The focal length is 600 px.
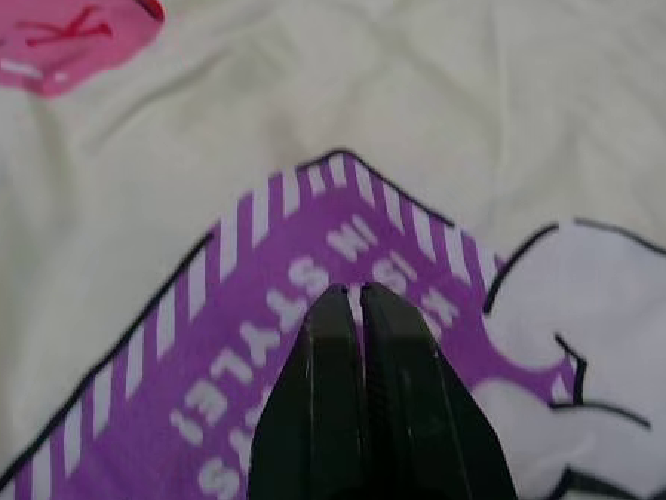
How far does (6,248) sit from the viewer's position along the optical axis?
15.3 cm

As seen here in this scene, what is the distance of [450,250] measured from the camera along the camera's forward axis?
0.519ft

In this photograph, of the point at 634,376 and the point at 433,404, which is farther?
the point at 634,376

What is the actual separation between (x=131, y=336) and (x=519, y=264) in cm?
9.7

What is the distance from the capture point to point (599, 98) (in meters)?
0.19

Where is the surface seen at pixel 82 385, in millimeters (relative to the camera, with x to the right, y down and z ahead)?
(-58, 31, 137)

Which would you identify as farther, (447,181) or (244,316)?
(447,181)

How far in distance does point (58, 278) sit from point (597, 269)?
13.5cm

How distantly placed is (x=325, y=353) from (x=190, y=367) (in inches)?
2.60

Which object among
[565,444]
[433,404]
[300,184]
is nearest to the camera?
[433,404]

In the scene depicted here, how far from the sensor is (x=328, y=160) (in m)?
0.17

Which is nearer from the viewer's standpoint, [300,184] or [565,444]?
[565,444]

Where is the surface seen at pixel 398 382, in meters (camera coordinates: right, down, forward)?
(0.008, 0.017, 0.077)

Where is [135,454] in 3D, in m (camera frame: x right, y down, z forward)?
(-0.044, 0.045, 0.132)

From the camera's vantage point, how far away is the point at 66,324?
0.14m

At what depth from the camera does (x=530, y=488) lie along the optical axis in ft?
0.43

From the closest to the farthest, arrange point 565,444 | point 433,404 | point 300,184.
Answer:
point 433,404, point 565,444, point 300,184

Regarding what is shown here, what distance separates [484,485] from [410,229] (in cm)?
9.9

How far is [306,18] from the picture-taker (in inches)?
8.50

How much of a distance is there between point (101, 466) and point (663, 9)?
229mm

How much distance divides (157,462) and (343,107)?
114 mm

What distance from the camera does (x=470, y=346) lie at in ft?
0.47

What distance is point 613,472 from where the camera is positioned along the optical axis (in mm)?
131
